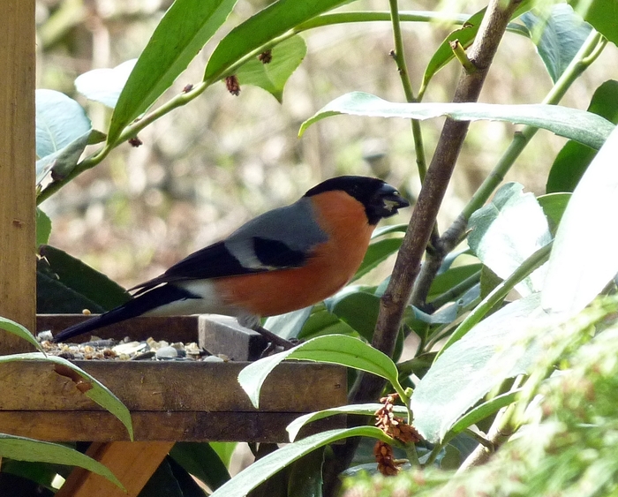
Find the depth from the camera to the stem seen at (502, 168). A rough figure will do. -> 46 cm.
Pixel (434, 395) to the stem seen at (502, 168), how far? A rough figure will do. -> 15 cm.
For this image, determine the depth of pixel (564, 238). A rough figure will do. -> 30 cm.
